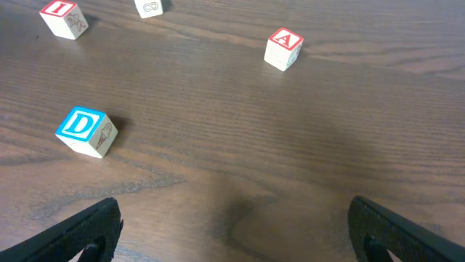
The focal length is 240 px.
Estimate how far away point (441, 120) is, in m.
0.250
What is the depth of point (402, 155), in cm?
22.6
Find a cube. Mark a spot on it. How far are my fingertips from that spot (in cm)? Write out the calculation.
Where the fingertips would meet: at (229, 216), depth ≈ 9.5 cm
Cube: at (86, 131), depth ≈ 18.9 cm
Forward = object depth - fingertip depth = 18.9 - 9.5 = 9.4 cm
Right of the fingertips ≈ -11.6 cm
Down from the fingertips ≈ -3.4 cm
Straight-line distance = √(forward² + right² + down²) = √(9.4² + (-11.6)² + (-3.4)²) = 15.3 cm
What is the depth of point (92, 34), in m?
0.293
